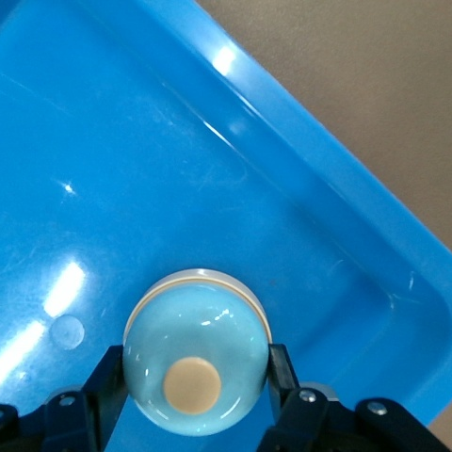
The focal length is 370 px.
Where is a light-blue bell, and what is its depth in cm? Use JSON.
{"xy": [195, 363], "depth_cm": 12.5}
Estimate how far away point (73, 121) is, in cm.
16.0
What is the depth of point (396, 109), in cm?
16.7
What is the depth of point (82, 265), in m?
0.17
